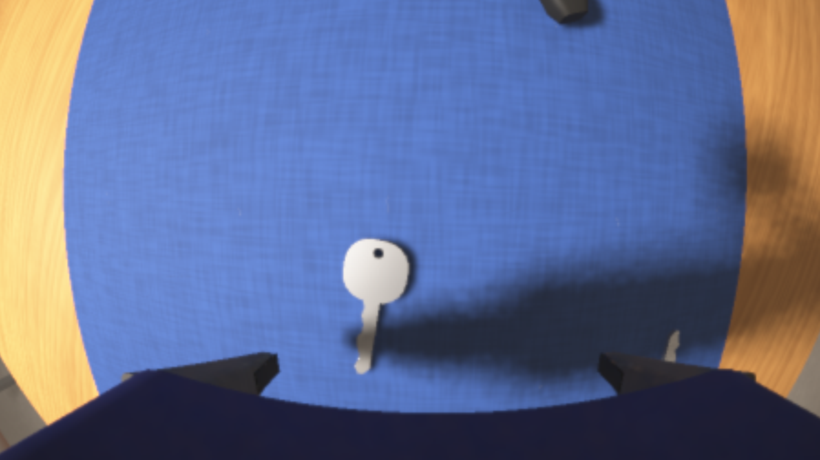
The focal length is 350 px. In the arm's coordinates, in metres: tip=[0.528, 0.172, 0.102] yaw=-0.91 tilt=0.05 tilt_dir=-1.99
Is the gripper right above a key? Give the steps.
Key: at (373, 285)
Spot straight below the gripper: (437, 340)
Error right in the image ≈ -0.023 m
Error up in the image ≈ 0.024 m
Image right, in the arm's axes = (cos(yaw), sin(yaw)) = (cos(-0.91), sin(-0.91)) = (0.614, -0.790)
Image up, in the arm's axes = (-sin(yaw), cos(yaw)) = (0.790, 0.614)
Move = error right × image right + error up × image up = -0.023 × (0.614, -0.790) + 0.024 × (0.790, 0.614) = (0.005, 0.033) m
Target = tip + move = (0.528, 0.172) + (0.005, 0.033) = (0.533, 0.205) m
Length of the move = √(0.005² + 0.033²) = 0.033 m
Lined up (within 0.02 m)? 0.033 ≥ 0.02, so no
